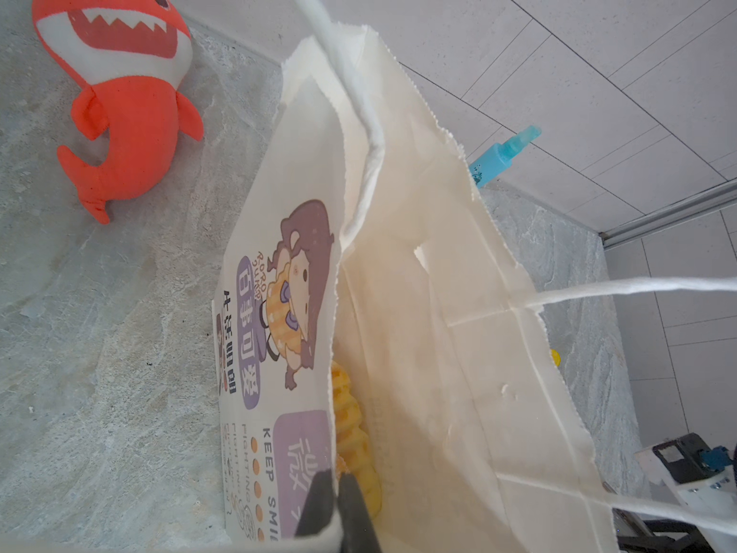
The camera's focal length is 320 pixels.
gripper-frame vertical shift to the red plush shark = 150 mm up
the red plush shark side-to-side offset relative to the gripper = 178 mm to the left
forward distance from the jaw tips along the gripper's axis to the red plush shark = 282 mm
